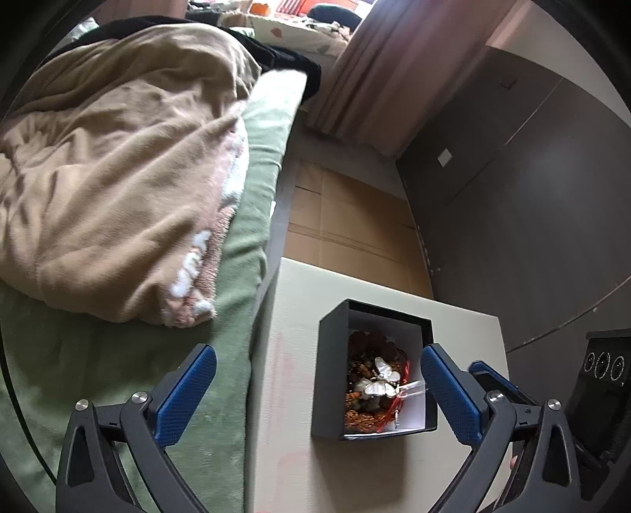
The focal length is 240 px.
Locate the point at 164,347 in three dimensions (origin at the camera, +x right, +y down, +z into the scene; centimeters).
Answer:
(-13.4, 6.4, 17.6)

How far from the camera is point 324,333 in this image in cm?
22.7

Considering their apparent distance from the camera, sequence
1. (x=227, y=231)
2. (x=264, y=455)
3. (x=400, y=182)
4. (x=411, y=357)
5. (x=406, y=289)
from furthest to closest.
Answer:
(x=400, y=182) > (x=406, y=289) > (x=227, y=231) > (x=411, y=357) > (x=264, y=455)

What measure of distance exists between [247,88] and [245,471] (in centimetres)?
61.1

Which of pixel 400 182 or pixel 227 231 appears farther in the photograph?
pixel 400 182

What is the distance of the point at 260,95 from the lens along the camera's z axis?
0.494 metres

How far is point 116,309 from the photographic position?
14.4 centimetres

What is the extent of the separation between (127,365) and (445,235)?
1197mm

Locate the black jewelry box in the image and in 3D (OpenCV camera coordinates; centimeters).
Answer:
(375, 367), at (5.4, 8.7, 21.2)

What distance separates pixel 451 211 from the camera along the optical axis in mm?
1011

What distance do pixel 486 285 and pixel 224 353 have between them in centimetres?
91.6

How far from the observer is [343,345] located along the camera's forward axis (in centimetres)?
18.5

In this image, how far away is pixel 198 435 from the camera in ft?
0.502

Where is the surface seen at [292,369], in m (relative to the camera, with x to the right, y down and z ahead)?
(-0.023, 0.089, 0.213)

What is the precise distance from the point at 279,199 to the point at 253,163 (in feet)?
2.061

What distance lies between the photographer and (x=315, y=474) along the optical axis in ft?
0.544

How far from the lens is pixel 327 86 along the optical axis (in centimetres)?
106.0

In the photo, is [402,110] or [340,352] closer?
[340,352]
